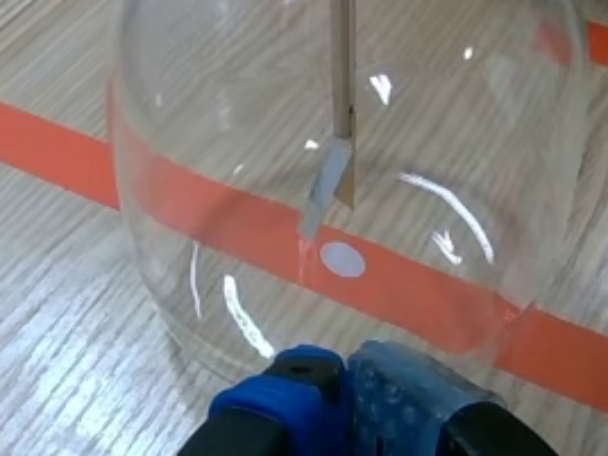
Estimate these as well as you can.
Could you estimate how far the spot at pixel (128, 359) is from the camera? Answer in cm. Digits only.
20.6
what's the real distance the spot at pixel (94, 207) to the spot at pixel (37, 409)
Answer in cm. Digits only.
6.3
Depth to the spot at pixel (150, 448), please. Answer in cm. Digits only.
18.9
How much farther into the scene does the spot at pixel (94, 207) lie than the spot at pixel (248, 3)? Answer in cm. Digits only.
9.5
